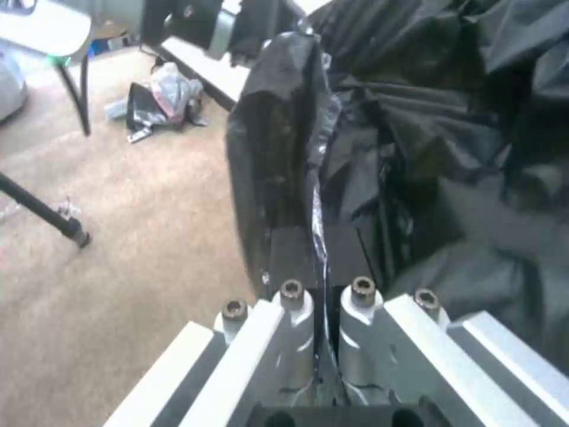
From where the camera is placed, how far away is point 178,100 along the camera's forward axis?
1.100 metres

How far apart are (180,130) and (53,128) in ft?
1.696

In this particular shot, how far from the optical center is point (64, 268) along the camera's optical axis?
0.694 m

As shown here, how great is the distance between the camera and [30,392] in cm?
52.2

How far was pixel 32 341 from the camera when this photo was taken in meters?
0.582

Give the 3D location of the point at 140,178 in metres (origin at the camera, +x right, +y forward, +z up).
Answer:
(-0.469, 0.911, 0.086)

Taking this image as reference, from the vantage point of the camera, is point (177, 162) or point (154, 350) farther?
point (177, 162)

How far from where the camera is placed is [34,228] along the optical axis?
0.774 metres

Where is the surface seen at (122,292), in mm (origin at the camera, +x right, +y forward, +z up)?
(-376, 652, -134)

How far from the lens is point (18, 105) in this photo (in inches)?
47.48

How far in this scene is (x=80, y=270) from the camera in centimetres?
69.0

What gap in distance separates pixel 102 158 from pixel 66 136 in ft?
0.752

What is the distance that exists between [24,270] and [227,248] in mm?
494

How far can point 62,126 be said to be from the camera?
112.0 cm

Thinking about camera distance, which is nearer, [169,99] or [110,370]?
[110,370]

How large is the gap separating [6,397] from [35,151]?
0.756 meters
